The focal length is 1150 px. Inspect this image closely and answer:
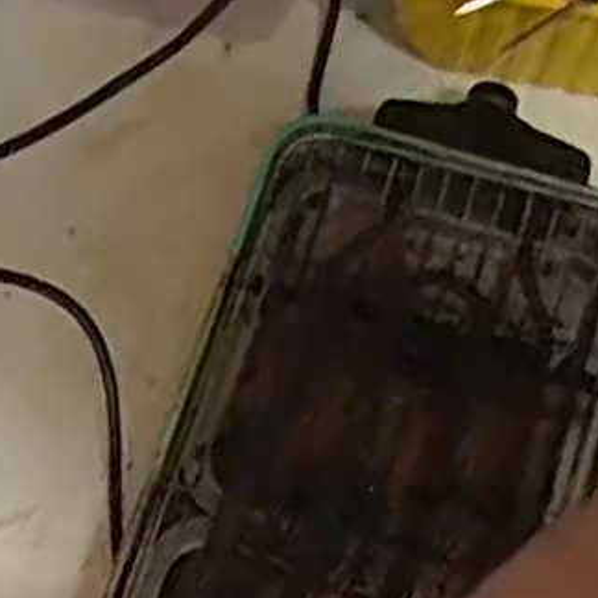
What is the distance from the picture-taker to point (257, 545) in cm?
60.3

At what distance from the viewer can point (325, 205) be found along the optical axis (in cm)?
65.1

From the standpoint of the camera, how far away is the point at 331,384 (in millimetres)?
641

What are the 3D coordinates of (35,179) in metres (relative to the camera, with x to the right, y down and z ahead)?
(-0.161, -0.072, 0.709)

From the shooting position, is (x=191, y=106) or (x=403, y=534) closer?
(x=403, y=534)

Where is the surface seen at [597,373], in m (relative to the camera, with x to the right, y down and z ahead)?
(0.152, 0.039, 0.597)

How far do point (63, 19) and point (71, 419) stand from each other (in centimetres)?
25.3

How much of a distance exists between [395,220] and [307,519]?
0.571 feet

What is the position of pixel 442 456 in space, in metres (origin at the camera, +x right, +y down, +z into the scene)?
(0.079, 0.088, 0.640)

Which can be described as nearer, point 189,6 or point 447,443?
point 447,443

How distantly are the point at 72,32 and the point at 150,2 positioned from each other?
0.056 metres

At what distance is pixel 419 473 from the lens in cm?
63.8

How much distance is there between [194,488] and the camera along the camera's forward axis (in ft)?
1.979

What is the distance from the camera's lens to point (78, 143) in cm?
72.5

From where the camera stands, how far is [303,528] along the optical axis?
24.05 inches

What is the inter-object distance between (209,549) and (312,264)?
16.7cm

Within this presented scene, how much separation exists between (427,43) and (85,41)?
0.214 meters

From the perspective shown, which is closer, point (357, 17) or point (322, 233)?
point (322, 233)

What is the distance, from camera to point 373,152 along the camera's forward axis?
2.117 feet

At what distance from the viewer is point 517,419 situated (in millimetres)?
639

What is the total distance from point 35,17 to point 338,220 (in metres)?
0.244
